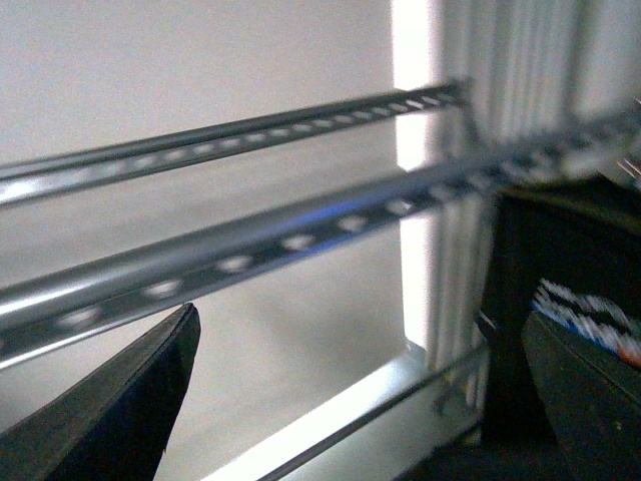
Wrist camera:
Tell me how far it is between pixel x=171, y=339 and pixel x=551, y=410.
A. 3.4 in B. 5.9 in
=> A
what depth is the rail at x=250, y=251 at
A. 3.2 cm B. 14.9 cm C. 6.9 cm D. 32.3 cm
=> D
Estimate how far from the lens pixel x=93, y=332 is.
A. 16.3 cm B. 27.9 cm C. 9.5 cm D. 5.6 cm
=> B
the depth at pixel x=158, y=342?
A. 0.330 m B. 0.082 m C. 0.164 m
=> B
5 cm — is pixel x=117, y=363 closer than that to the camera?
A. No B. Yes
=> A
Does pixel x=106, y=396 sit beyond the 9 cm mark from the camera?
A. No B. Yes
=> A
